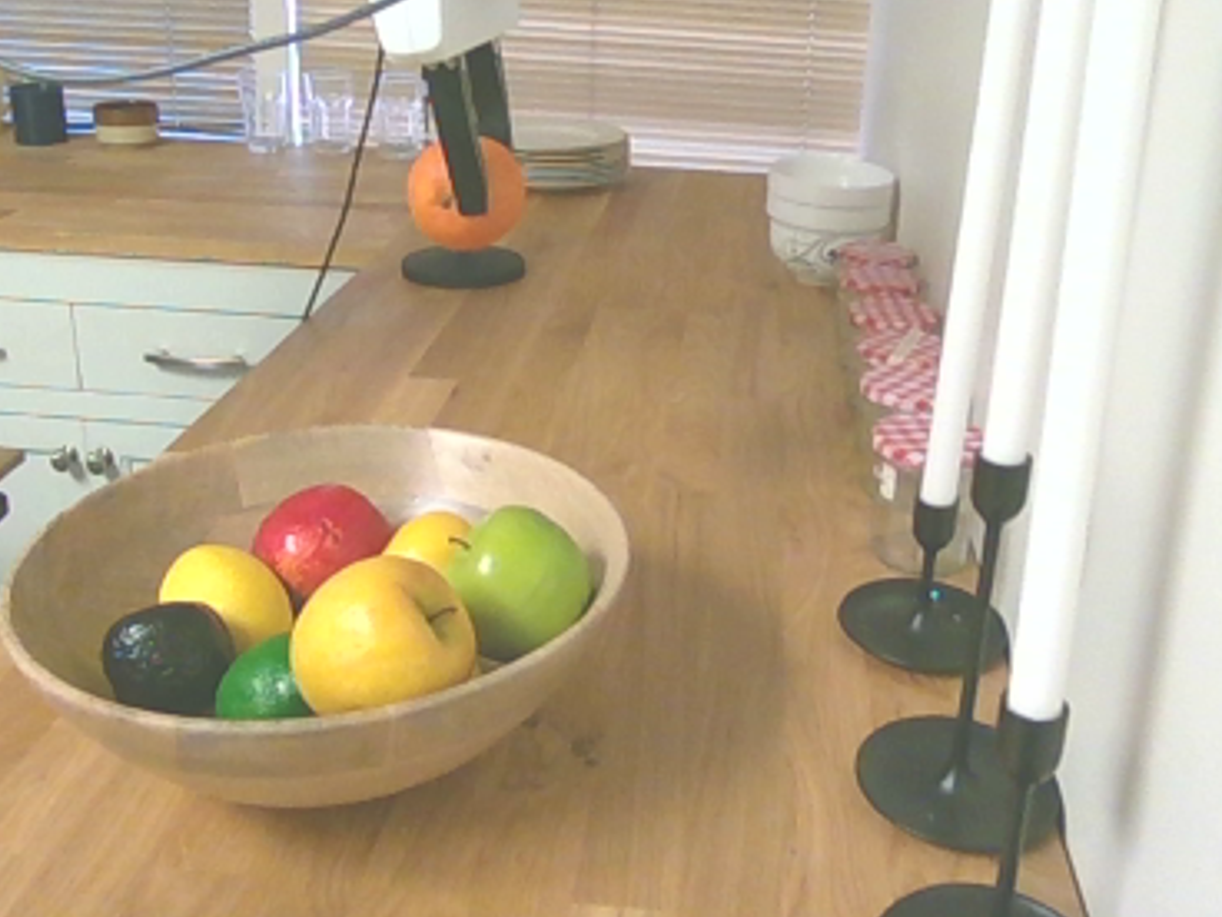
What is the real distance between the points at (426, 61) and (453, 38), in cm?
3.6
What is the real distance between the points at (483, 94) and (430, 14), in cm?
14.2
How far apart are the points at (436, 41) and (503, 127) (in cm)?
14.2
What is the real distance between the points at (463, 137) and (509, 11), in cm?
12.4
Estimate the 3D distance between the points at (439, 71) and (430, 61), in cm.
0.8
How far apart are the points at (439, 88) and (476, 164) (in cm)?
5.2
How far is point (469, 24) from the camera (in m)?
0.781
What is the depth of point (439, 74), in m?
0.783
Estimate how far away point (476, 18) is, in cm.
79.7
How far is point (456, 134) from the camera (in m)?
0.800
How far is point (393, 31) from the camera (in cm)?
72.7
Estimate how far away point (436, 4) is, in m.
0.721
